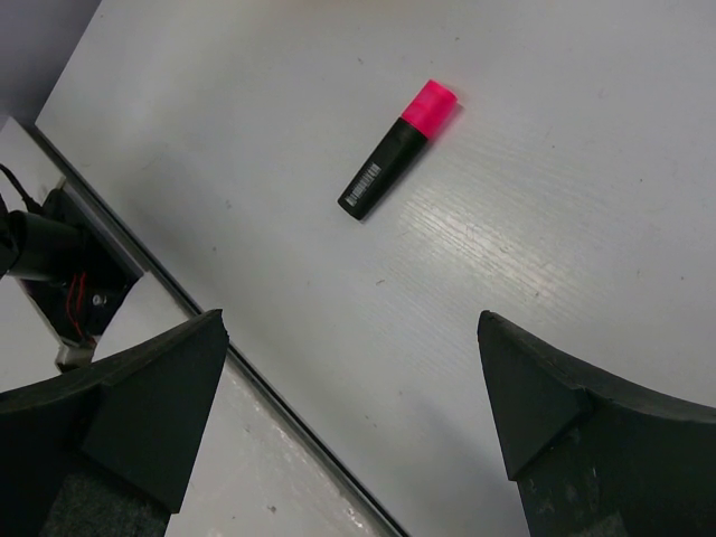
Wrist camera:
(1) For this image, determine the depth of the spot at (422, 243).
Solution: 11.3 inches
(2) For this image, determine the depth of the spot at (656, 161).
Solution: 9.2 inches
(3) For this image, determine the depth of the spot at (138, 147).
Solution: 17.9 inches
(4) For this image, determine the depth of the spot at (81, 318).
Solution: 16.7 inches
(5) For this image, determine the depth of the spot at (487, 380).
Solution: 5.4 inches
(6) For this image, determine the depth of the spot at (539, 106).
Solution: 10.6 inches
